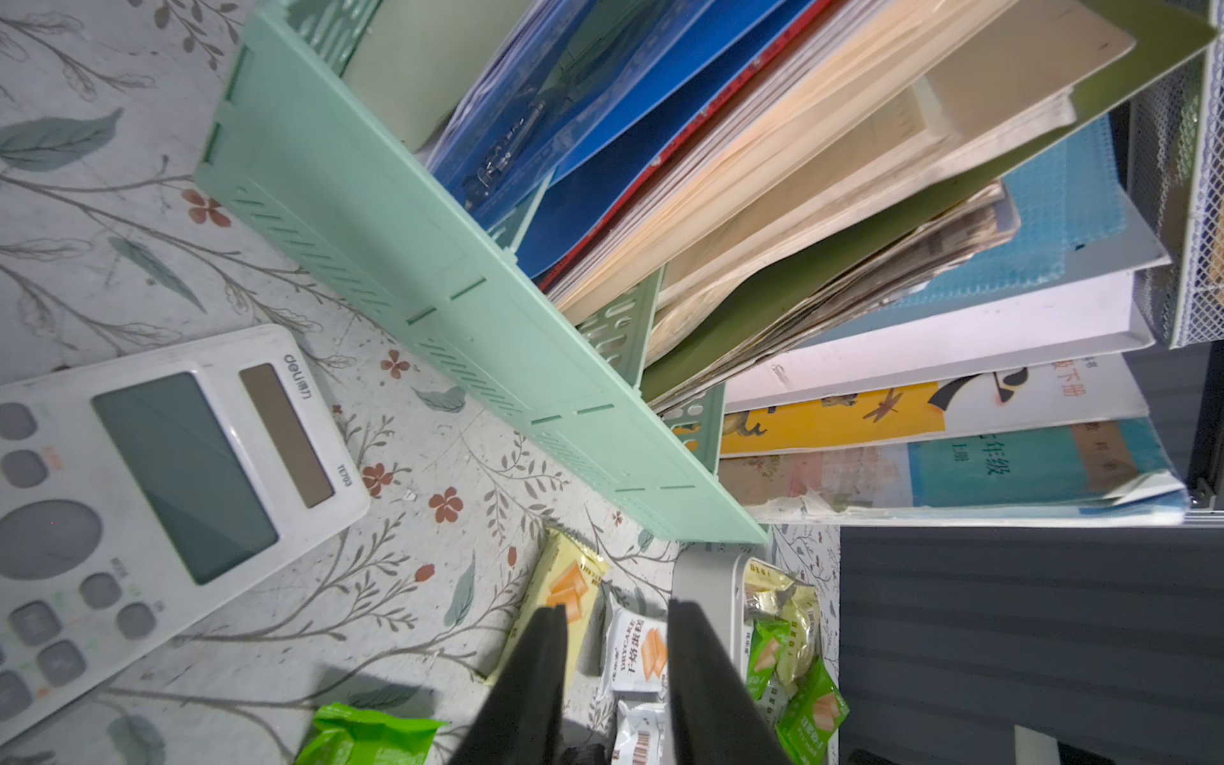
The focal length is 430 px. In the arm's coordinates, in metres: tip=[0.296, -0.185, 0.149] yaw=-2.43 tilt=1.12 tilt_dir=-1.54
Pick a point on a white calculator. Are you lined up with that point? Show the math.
White calculator: at (180, 471)
Where the gripper would land if it went straight down: (346, 582)
Gap right in the picture ≈ -0.059 m
Gap up in the picture ≈ 0.035 m
Picture right, in the arm's axes = (cos(yaw), sin(yaw)) = (cos(-2.43), sin(-2.43)) = (-0.757, -0.653)
Picture up, in the arm's axes = (-sin(yaw), cos(yaw)) = (0.653, -0.757)
Move = gap right × picture right + gap up × picture up = -0.059 × (-0.757, -0.653) + 0.035 × (0.653, -0.757) = (0.068, 0.012) m
Goal = tip + move = (0.296, -0.185) + (0.068, 0.012) = (0.364, -0.173) m
Distance to move = √(0.068² + 0.012²) = 0.069 m
Lined up (within 0.02 m)? 0.069 ≥ 0.02, so no
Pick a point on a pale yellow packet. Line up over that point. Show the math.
Pale yellow packet: at (567, 577)
Where the gripper would land if it went straight down: (346, 582)
Gap right in the picture ≈ 0.110 m
Gap up in the picture ≈ -0.007 m
Picture right, in the arm's axes = (cos(yaw), sin(yaw)) = (cos(-2.43), sin(-2.43)) = (-0.757, -0.653)
Picture up, in the arm's axes = (-sin(yaw), cos(yaw)) = (0.653, -0.757)
Move = gap right × picture right + gap up × picture up = 0.110 × (-0.757, -0.653) + (-0.007) × (0.653, -0.757) = (-0.088, -0.067) m
Goal = tip + move = (0.296, -0.185) + (-0.088, -0.067) = (0.208, -0.252) m
Distance to move = √((-0.088)² + (-0.067)²) = 0.111 m
Lined up to begin with (within 0.02 m)? 0.111 ≥ 0.02, so no
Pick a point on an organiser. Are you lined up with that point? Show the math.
Organiser: at (303, 163)
Where the gripper would land if it went straight down: (346, 582)
Gap right in the picture ≈ -0.055 m
Gap up in the picture ≈ 0.123 m
Picture right, in the arm's axes = (cos(yaw), sin(yaw)) = (cos(-2.43), sin(-2.43)) = (-0.757, -0.653)
Picture up, in the arm's axes = (-sin(yaw), cos(yaw)) = (0.653, -0.757)
Move = gap right × picture right + gap up × picture up = -0.055 × (-0.757, -0.653) + 0.123 × (0.653, -0.757) = (0.122, -0.057) m
Goal = tip + move = (0.296, -0.185) + (0.122, -0.057) = (0.418, -0.242) m
Distance to move = √(0.122² + (-0.057)²) = 0.135 m
Lined up (within 0.02 m)? 0.135 ≥ 0.02, so no
